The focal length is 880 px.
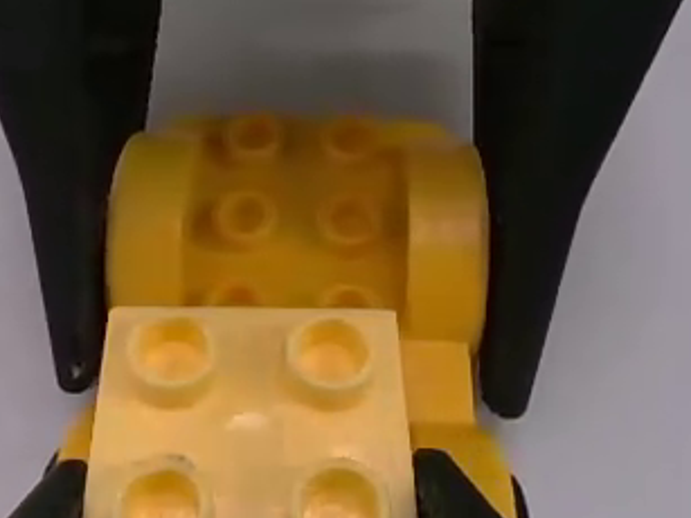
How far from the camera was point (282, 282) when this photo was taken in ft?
0.400

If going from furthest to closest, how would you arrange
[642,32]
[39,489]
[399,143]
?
[399,143] → [642,32] → [39,489]

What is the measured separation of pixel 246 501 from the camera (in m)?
0.085

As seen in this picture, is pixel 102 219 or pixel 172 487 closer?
pixel 172 487

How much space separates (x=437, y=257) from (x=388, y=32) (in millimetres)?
88

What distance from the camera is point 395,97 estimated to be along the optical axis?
18.2 centimetres

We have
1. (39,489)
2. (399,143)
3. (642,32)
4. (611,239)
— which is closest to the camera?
(39,489)

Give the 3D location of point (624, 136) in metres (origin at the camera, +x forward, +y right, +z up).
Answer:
(0.180, 0.055, 0.025)

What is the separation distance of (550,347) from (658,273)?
2.6 centimetres

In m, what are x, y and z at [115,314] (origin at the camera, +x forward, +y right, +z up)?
(0.098, -0.026, -0.006)

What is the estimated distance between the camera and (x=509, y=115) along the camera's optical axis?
11.7 cm

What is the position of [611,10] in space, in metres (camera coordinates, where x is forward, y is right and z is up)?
(0.105, 0.031, 0.030)

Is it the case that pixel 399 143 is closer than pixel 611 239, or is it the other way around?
pixel 399 143

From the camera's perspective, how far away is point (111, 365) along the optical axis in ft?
0.308

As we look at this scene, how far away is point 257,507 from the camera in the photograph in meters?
0.085

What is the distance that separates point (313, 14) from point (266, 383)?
0.400ft

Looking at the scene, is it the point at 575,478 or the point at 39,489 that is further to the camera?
the point at 575,478

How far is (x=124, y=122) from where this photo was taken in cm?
13.3

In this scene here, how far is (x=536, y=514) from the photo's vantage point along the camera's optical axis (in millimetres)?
139

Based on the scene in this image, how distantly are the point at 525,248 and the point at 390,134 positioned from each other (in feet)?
0.084

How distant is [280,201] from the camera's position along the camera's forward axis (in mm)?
125

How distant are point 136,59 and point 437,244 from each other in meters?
0.058
